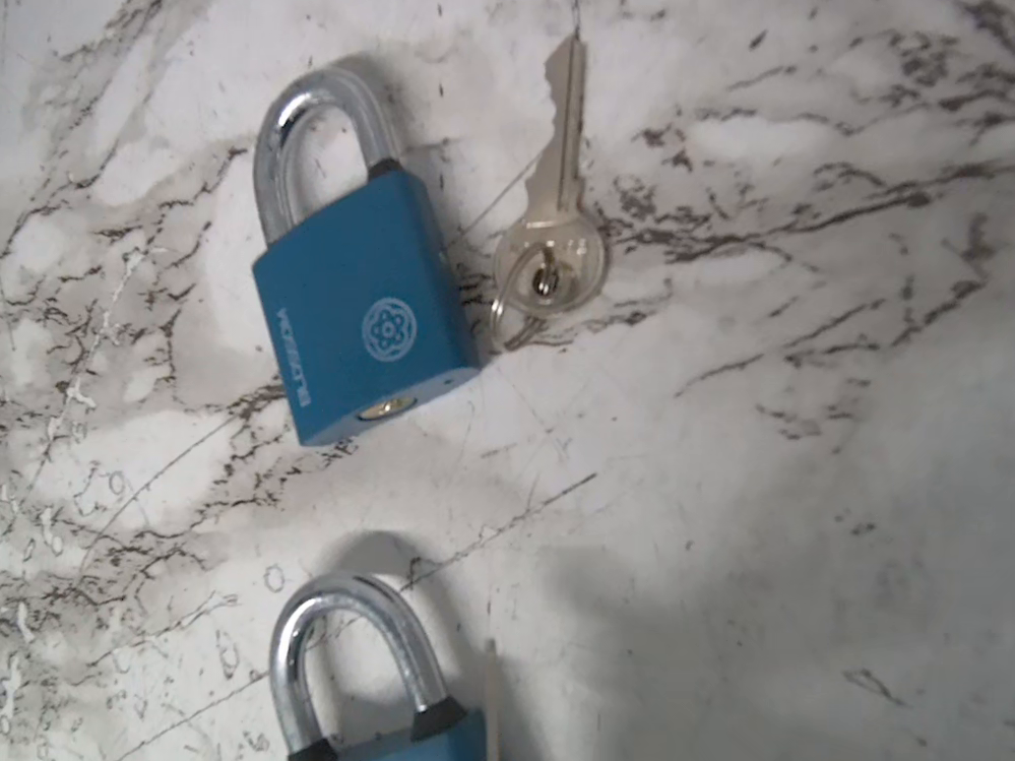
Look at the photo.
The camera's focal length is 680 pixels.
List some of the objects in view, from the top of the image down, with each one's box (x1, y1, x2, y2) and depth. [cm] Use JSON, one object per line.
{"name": "silver key", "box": [492, 34, 608, 346], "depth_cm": 11.3}
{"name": "blue padlock", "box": [253, 65, 479, 446], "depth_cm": 11.6}

